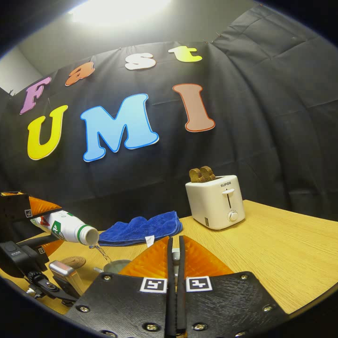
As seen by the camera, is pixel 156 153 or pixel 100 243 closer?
pixel 100 243

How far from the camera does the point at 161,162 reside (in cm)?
66.8

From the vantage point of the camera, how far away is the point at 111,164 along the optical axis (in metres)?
0.65

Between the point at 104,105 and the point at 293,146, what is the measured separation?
36.98 inches

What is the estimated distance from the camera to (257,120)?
596 mm

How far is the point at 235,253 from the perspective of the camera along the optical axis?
0.795 feet

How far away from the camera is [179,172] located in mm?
673

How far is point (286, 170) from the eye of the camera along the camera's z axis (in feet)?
1.61

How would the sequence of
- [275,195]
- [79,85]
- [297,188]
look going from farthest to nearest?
1. [79,85]
2. [275,195]
3. [297,188]

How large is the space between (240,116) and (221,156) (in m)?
0.27

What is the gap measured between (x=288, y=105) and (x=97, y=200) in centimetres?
99.0

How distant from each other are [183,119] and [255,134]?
36.4 cm

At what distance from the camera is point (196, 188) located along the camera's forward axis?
46.2cm

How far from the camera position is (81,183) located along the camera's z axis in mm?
626

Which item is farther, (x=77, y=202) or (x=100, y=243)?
(x=77, y=202)

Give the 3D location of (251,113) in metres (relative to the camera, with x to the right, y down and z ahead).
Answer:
(0.410, -0.320, 0.621)

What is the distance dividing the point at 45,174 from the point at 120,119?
533mm

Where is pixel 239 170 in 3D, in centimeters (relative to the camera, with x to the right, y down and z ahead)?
(35.0, 0.8, 68.6)

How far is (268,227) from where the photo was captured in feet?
0.98

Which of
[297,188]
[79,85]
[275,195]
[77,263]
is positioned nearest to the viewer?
[77,263]

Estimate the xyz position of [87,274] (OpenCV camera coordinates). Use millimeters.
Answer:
(-191, 275, 222)

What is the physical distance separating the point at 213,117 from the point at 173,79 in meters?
0.38

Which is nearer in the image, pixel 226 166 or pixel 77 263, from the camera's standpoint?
pixel 77 263
